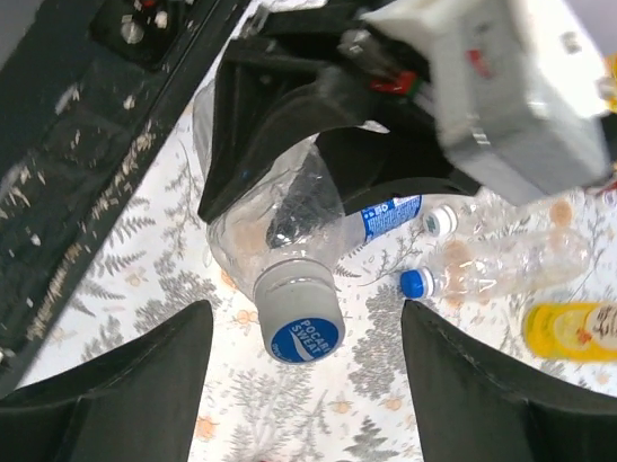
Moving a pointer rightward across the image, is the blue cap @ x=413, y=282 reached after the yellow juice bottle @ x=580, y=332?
No.
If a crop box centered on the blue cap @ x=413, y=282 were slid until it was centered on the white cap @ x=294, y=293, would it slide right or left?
Left.
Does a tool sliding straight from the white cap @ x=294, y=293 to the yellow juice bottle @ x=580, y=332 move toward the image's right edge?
Yes.
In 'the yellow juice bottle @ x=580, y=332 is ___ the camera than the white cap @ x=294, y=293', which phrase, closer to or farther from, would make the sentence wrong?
Closer to.
